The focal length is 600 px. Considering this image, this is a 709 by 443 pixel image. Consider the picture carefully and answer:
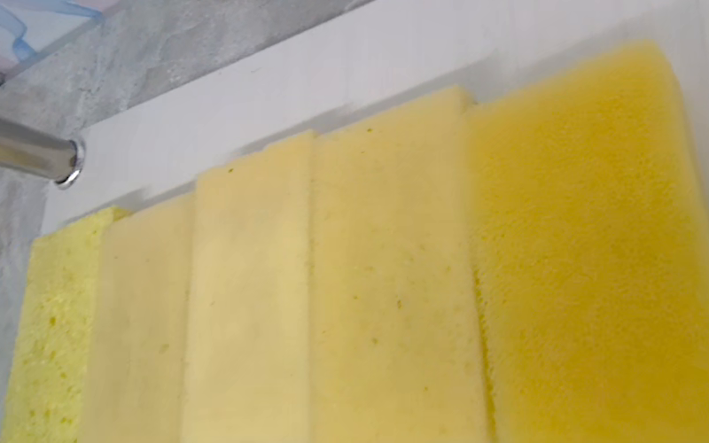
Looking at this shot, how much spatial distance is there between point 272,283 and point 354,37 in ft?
0.365

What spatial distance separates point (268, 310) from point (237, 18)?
0.284m

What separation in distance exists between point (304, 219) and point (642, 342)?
0.456 feet

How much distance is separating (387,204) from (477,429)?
80 mm

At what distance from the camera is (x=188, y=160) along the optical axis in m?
0.340

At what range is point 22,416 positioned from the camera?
0.349 m

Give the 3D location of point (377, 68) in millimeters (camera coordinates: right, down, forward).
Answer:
(11, -63, 266)

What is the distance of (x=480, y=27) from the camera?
23.3 cm

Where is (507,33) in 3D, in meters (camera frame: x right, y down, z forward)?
(0.060, -0.069, 0.223)

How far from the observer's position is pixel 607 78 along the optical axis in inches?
6.40

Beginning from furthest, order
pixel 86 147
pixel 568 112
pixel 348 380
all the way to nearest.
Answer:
pixel 86 147 → pixel 348 380 → pixel 568 112

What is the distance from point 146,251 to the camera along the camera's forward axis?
1.005 feet

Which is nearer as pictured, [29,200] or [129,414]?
[129,414]

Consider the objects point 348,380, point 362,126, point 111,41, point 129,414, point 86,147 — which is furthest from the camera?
point 111,41

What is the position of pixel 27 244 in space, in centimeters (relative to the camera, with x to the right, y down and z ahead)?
(-26.3, 1.6, 58.2)

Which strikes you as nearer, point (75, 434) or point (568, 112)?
point (568, 112)

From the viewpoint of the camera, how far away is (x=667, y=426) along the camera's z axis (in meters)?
0.134

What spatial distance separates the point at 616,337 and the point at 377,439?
3.39 inches

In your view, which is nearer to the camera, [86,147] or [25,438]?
[25,438]

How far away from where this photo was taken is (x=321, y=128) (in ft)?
0.916

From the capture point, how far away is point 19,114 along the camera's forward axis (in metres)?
0.655

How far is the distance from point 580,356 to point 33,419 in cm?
29.0

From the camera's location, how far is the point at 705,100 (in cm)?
16.7
